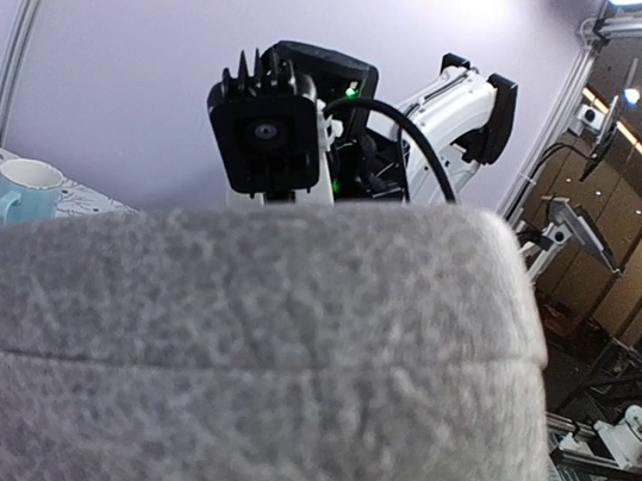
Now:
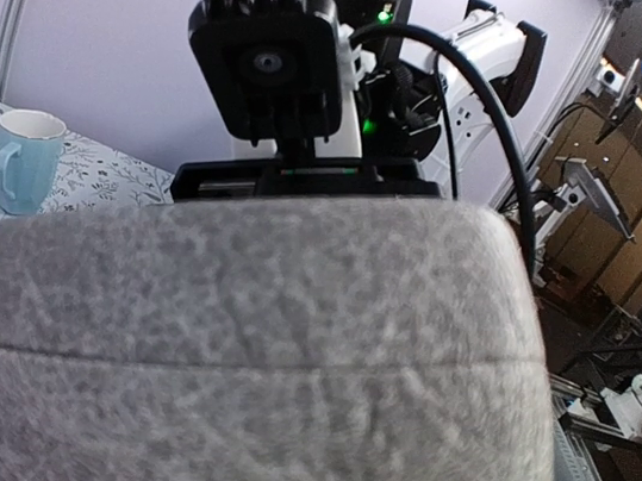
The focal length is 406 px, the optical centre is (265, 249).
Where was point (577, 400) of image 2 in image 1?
[569, 435]
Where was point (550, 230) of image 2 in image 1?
[540, 269]
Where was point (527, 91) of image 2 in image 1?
[503, 138]
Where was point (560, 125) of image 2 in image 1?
[543, 166]
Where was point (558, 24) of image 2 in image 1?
[536, 67]
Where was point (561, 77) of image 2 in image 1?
[543, 119]
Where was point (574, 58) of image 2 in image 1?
[555, 99]
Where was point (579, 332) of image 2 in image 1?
[576, 367]
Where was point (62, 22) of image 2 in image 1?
[61, 71]
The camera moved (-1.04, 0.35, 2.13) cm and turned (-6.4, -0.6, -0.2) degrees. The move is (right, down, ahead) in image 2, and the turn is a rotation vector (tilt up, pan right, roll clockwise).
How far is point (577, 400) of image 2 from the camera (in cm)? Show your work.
In image 1: (569, 435)
Lens distortion: too large to triangulate
Estimated depth: about 62.6 cm
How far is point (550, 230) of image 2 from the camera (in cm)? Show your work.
In image 1: (540, 269)
Lens distortion: too large to triangulate
Estimated depth: about 114.1 cm
